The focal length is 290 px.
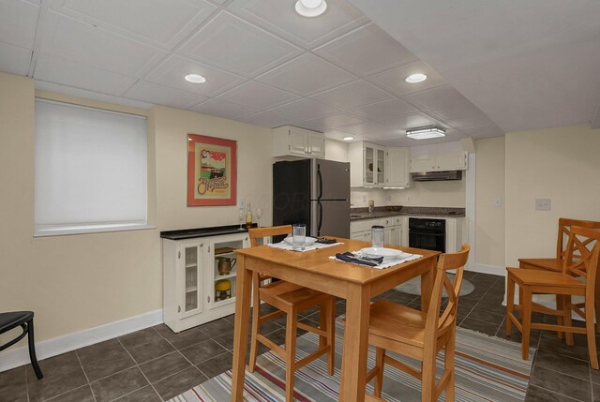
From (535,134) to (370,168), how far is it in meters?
2.44

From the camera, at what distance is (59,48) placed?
6.31ft

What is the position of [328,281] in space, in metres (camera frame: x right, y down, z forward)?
(0.14, 0.40, 1.44)

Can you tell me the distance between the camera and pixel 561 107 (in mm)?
2557

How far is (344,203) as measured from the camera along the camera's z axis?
4230mm

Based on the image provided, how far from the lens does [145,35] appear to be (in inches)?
69.6

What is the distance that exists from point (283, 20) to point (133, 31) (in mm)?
891

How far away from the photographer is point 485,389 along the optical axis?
78.9 inches

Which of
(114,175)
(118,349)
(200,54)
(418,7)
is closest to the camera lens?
(418,7)

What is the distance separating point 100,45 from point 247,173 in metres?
2.16

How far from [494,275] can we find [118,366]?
5213 mm

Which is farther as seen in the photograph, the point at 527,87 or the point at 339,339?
the point at 339,339

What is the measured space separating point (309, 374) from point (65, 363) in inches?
77.0

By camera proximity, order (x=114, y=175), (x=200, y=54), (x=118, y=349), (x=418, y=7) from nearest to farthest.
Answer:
(x=418, y=7), (x=200, y=54), (x=118, y=349), (x=114, y=175)

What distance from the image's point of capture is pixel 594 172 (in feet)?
10.2

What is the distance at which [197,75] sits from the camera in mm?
2348

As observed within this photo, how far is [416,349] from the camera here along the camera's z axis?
1.36 m

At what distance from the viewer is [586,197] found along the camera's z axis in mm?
3135

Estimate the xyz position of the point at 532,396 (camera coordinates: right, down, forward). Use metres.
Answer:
(1.51, 1.28, 1.92)

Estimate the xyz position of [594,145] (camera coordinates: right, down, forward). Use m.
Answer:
(3.09, -0.58, 3.09)

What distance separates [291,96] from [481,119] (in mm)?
2521

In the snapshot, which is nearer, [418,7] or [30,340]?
[418,7]

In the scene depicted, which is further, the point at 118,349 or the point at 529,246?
the point at 529,246
